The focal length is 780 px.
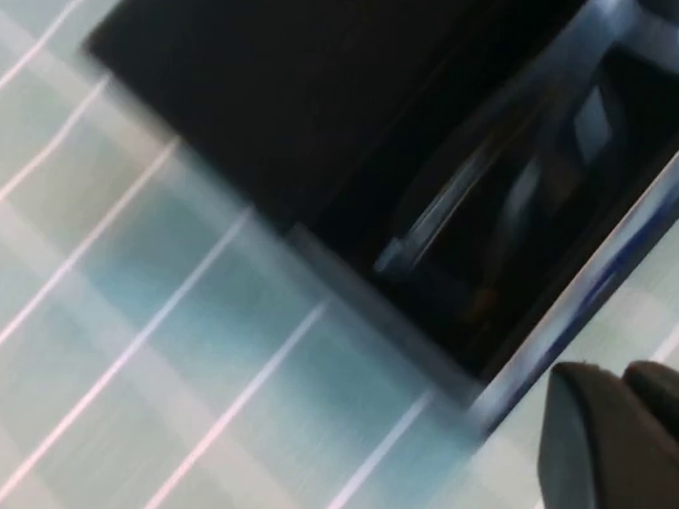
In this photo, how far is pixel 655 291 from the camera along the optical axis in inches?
7.94

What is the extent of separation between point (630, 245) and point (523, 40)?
5.8cm

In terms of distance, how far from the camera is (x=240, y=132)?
0.650 feet

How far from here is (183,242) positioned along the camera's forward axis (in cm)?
25.9

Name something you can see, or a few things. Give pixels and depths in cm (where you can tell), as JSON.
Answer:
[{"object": "case", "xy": [291, 68], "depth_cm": 20.1}, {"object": "glasses", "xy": [509, 186]}]

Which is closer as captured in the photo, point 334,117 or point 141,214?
point 334,117

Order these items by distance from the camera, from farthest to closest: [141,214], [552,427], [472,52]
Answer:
[141,214]
[472,52]
[552,427]

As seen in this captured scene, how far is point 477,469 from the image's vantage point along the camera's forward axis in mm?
203

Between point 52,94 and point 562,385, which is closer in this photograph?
point 562,385

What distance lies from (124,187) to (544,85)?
0.15m

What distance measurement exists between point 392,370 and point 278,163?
68 mm

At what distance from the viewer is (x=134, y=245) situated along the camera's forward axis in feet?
0.87

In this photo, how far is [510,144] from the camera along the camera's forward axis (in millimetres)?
192

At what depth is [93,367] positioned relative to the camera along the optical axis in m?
0.25

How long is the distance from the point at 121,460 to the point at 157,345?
0.04m

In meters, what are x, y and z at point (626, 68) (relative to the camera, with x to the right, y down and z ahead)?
(0.072, -0.047, 0.200)

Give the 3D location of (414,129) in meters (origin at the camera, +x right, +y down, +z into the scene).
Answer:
(0.018, -0.031, 0.193)

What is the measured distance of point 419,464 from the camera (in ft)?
0.69
